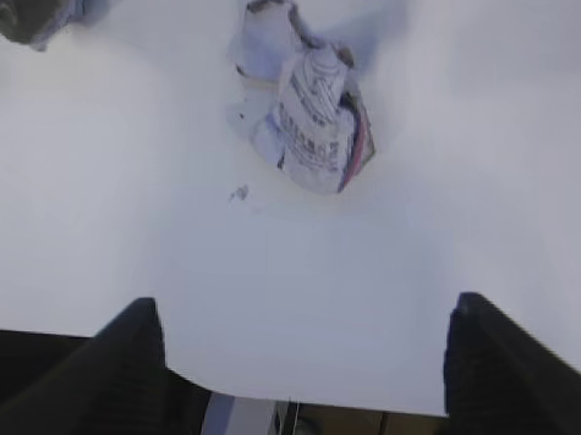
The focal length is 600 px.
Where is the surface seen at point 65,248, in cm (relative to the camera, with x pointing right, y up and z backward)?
(-8.7, -1.2, -23.8)

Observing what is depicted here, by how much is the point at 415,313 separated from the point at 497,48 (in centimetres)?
10.7

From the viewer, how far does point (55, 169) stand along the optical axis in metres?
0.222

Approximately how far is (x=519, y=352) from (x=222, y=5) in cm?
14.5

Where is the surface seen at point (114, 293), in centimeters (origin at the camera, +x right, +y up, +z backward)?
(-7.1, -3.1, -24.6)

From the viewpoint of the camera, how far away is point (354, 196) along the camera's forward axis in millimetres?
220

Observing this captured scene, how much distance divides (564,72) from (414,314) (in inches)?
4.22

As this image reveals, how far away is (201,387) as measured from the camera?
0.272 meters

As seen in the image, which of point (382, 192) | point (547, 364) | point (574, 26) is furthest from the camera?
point (382, 192)

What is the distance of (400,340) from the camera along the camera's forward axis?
249mm

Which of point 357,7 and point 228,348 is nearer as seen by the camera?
point 357,7

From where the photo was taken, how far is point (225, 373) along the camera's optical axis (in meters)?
0.262

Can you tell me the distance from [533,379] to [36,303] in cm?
21.5

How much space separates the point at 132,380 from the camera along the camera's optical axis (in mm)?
101

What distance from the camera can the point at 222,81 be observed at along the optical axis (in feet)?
0.668

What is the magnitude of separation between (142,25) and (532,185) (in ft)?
0.480

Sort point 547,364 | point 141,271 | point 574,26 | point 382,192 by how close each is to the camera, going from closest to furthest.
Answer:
point 547,364, point 574,26, point 382,192, point 141,271

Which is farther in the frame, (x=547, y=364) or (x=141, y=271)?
(x=141, y=271)

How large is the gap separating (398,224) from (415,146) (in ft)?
0.103

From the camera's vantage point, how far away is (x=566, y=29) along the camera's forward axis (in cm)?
18.9

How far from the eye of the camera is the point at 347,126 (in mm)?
182

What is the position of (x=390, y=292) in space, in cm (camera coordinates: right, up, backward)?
(4.0, -3.0, -23.9)

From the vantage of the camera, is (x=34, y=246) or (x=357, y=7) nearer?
(x=357, y=7)
